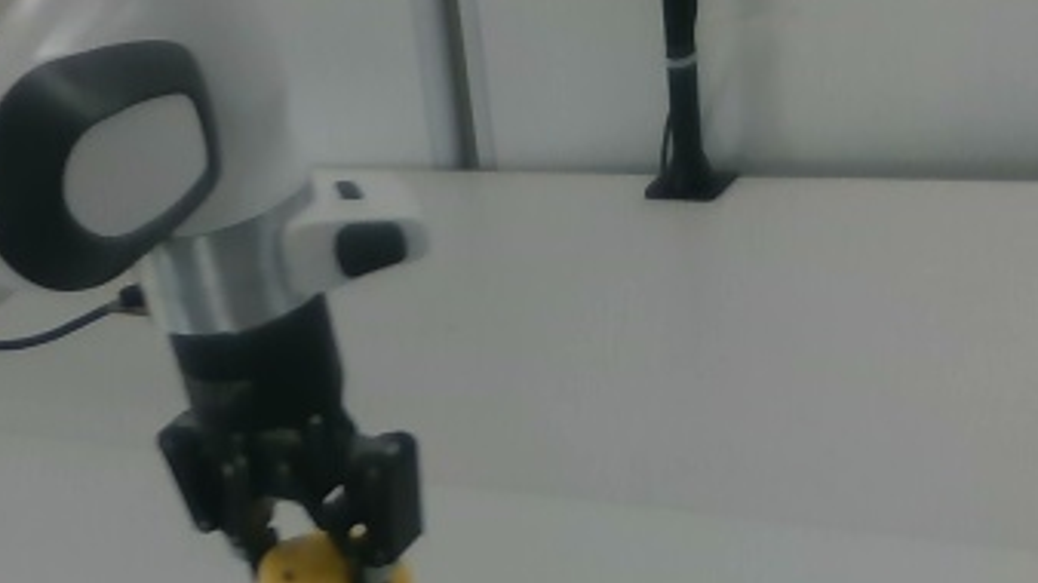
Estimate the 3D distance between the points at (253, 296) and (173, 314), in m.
0.037
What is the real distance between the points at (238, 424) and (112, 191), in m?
0.159
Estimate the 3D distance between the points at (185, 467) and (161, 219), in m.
0.203
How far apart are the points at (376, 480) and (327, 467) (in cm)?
2.8
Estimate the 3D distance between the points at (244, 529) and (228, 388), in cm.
10.9
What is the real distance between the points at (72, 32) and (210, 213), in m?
0.101
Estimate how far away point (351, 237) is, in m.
0.806
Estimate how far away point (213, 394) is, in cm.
83.7
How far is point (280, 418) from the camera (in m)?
0.838
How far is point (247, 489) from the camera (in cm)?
89.4
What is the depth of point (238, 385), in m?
0.829
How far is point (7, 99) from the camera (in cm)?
69.1
